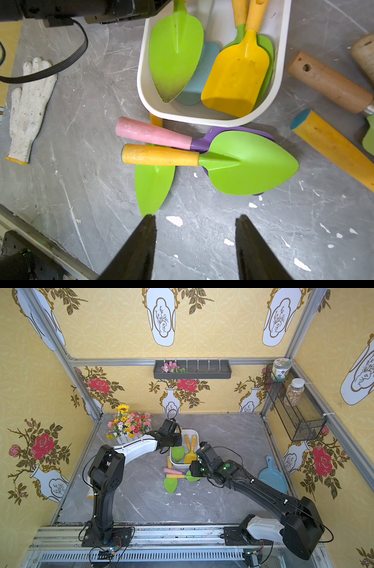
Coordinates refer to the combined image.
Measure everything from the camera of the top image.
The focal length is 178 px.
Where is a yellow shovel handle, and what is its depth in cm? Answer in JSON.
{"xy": [160, 154], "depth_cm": 23.0}
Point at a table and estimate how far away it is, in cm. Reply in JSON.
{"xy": [88, 117], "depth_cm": 34.4}
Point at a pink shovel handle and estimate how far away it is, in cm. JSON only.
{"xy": [153, 133], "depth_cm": 23.3}
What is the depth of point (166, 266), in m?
0.25
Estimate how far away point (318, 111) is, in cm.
20.0
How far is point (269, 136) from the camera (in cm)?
20.7
